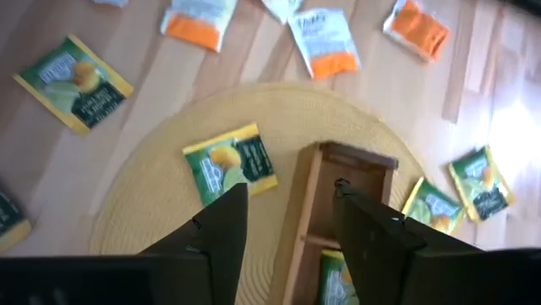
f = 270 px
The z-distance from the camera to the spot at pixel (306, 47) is 30.7 cm.
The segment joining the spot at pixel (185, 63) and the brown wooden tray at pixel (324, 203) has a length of 20.0 cm.
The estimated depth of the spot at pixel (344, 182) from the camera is 28.4 cm.
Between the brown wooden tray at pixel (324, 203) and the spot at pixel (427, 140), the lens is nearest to the brown wooden tray at pixel (324, 203).
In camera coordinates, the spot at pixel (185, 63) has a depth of 28.1 cm.
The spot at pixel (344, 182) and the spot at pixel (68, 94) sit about 27.8 cm from each other.
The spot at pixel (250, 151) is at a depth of 27.5 cm.
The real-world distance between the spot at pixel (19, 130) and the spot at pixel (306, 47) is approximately 28.9 cm.
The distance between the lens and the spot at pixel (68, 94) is 25.3 cm.
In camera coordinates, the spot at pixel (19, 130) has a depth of 24.4 cm.
